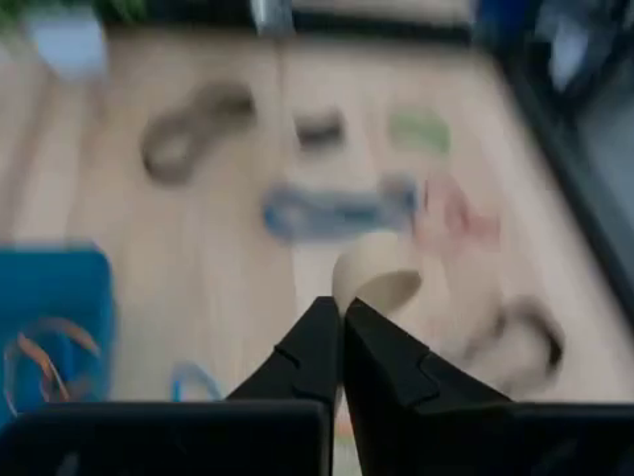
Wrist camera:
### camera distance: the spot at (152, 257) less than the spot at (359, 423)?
no

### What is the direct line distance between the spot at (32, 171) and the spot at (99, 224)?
Somewhere around 8.7 cm.

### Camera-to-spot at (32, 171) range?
Roughly 37.1 cm.

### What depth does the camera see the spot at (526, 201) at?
The spot at (526, 201) sits about 45.8 cm away.

